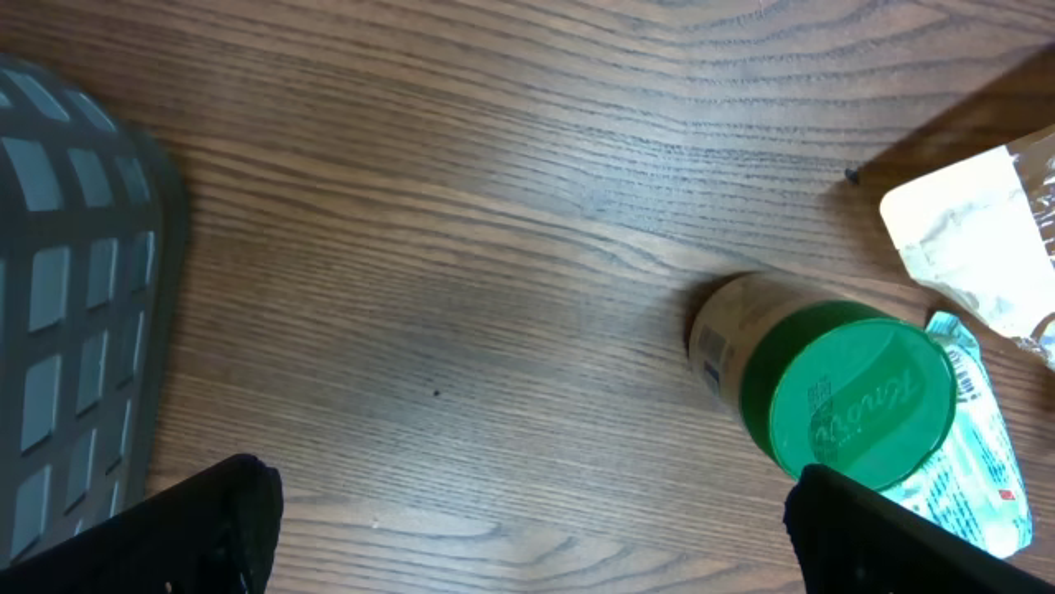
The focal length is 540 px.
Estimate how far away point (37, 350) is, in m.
0.145
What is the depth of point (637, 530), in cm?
28.1
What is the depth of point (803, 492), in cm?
9.2
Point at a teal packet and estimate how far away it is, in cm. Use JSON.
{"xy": [965, 489], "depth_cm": 24.9}
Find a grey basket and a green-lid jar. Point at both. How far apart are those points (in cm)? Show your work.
Grey basket: pixel (93, 200), depth ~ 15.8 cm
Green-lid jar: pixel (833, 378), depth ~ 17.7 cm
Offset in the image plane ~ 23.8 cm
Depth offset = 17.7 - 15.8 = 1.9 cm
Straight-line distance = sqrt(offset in the image plane**2 + depth offset**2) = sqrt(23.8**2 + 1.9**2) = 23.9 cm
